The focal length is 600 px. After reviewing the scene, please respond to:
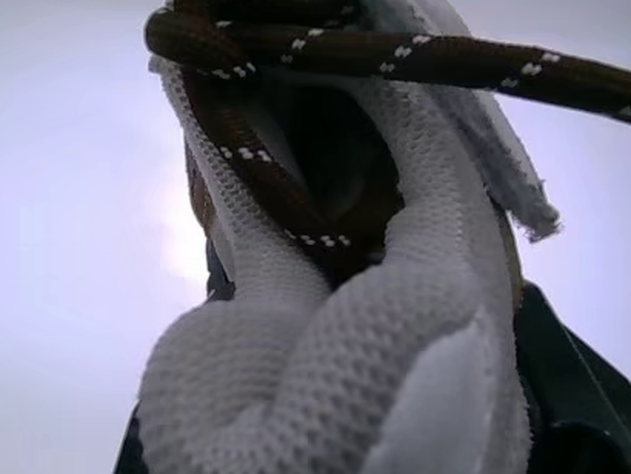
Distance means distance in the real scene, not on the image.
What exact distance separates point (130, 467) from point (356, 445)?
0.090 feet

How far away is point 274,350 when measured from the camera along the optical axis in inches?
2.51

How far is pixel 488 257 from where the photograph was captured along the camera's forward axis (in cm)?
6.8

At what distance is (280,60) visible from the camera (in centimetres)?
7.1

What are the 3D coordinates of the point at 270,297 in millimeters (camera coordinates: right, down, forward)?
(-5, 7, 66)

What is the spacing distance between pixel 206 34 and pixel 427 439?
0.051m

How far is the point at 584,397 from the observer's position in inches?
2.67

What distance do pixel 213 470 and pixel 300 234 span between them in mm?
27

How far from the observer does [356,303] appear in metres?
0.062

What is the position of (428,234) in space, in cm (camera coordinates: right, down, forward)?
(1.2, 0.0, 6.5)

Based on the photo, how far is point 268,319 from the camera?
6.4 cm

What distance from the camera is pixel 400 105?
0.236 ft

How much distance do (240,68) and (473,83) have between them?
26 mm

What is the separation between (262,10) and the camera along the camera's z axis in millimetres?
75

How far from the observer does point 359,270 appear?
69mm

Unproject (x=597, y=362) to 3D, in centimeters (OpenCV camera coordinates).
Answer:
(3.5, 1.5, 7.3)
